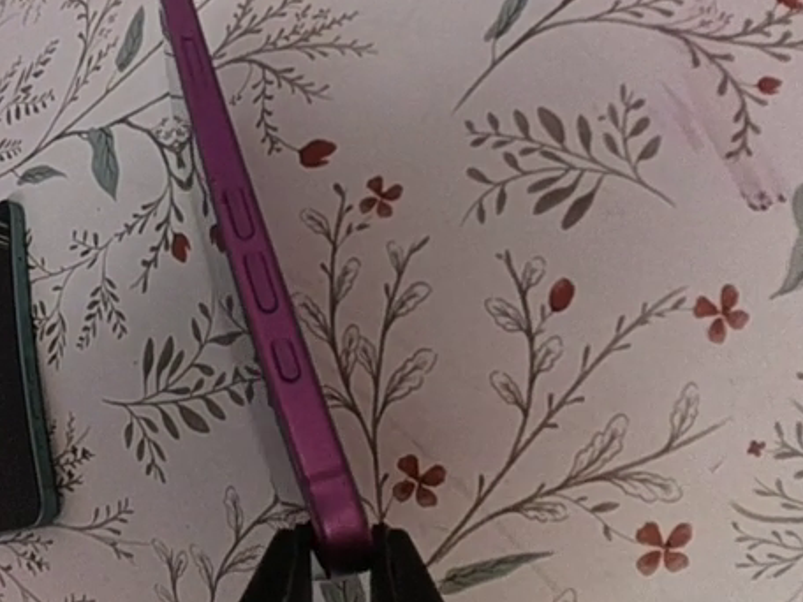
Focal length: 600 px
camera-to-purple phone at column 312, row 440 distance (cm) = 8.8
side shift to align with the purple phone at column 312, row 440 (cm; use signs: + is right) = -0.4
